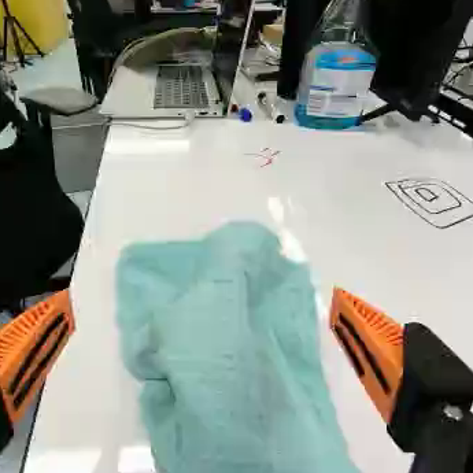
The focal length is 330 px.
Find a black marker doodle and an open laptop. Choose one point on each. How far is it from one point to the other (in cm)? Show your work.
Black marker doodle: at (435, 202), depth ≈ 40.4 cm
Open laptop: at (181, 88), depth ≈ 67.5 cm
Difference across the image ≈ 41.7 cm
Depth difference = 67.5 − 40.4 = 27.1 cm
Total distance = √(difference across the image² + depth difference²) = √(41.7² + 27.1²) = 49.7 cm
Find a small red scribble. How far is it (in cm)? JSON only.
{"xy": [265, 158], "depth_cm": 48.5}
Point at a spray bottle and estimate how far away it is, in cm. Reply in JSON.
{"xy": [337, 82], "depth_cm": 50.9}
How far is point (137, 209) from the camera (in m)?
0.392
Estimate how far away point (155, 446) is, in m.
0.192
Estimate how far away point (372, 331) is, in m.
0.137
